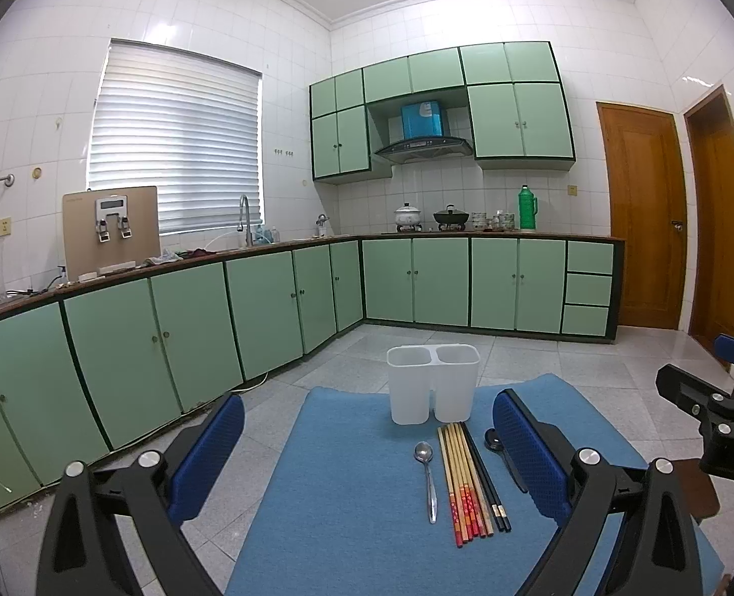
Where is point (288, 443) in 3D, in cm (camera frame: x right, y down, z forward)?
(-13.1, 24.1, 46.1)

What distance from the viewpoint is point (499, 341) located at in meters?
2.10

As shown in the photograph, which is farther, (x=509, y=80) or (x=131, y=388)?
(x=509, y=80)

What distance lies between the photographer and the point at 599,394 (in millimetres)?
1224

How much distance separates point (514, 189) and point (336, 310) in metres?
1.84

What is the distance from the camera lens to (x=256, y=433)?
123.4 cm

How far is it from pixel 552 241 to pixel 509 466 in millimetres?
1948

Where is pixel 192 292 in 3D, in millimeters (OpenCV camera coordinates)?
(-824, -28, 1294)

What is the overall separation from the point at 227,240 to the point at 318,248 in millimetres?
663

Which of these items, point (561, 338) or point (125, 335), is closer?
point (125, 335)

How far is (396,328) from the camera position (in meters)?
2.56

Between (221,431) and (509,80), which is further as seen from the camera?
(509,80)

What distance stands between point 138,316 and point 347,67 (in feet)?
10.72

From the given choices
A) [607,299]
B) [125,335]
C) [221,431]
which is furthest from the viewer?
[607,299]

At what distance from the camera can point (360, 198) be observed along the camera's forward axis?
10.145 ft

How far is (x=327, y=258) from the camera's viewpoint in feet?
7.26

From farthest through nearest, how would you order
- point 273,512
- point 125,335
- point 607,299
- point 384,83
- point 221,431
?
point 384,83
point 607,299
point 125,335
point 273,512
point 221,431

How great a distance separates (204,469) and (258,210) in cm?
247.3

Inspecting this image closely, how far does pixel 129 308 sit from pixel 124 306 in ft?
0.10

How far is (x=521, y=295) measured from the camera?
6.715ft

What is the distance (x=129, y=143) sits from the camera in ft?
4.18

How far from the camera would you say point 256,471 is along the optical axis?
0.99 m

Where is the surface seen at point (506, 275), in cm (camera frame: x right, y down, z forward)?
(100.6, -16.9, 207.3)
